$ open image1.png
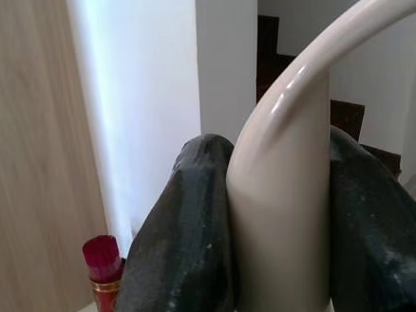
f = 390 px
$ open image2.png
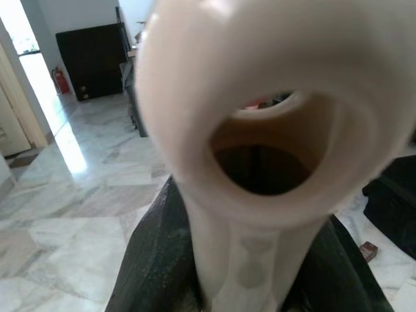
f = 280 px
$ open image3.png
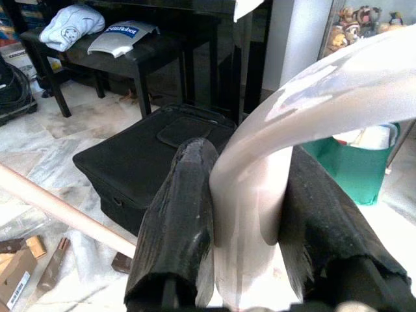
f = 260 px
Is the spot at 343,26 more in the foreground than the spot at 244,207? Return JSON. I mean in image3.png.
{"result": false}

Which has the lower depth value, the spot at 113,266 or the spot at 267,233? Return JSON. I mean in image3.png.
{"result": "spot at 267,233"}

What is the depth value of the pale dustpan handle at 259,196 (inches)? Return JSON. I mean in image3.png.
{"result_in": 2.5}

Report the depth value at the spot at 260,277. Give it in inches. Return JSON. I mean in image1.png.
{"result_in": 2.8}

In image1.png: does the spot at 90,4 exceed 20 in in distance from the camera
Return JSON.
{"result": true}

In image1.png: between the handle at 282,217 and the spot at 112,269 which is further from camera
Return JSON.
{"result": "spot at 112,269"}

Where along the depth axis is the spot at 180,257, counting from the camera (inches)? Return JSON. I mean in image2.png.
{"result_in": 2.2}

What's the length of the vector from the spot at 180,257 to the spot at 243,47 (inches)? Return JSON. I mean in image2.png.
{"result_in": 1.6}

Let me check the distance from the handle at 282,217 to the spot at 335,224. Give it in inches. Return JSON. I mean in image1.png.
{"result_in": 0.4}

